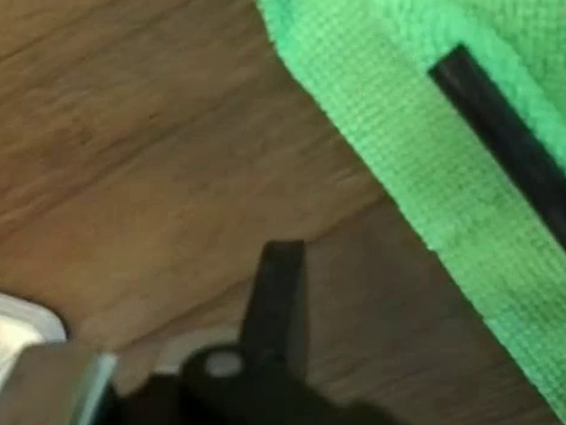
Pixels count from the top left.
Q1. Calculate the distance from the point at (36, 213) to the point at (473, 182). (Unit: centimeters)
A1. Best guess: 10.1cm.

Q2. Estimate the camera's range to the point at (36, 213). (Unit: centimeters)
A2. 21.3cm, roughly.

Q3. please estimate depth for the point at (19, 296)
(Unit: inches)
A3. About 8.9in.

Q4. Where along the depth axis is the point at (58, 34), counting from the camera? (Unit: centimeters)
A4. Roughly 19.1cm from the viewpoint.

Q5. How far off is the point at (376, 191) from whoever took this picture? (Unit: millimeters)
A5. 184mm from the camera.

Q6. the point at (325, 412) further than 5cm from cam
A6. Yes.

